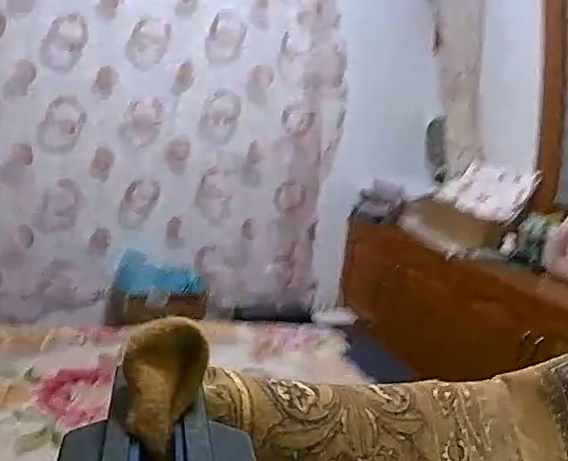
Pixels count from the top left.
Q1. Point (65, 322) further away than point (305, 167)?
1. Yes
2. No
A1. 2. No

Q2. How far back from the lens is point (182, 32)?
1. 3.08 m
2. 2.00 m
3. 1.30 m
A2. 2. 2.00 m

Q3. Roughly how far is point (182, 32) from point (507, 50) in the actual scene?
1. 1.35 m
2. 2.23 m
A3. 1. 1.35 m

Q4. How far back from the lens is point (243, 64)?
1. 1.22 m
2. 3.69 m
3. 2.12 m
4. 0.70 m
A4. 3. 2.12 m

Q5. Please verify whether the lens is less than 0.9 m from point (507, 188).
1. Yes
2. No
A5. 2. No

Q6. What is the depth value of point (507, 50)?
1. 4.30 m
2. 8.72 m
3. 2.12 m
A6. 3. 2.12 m

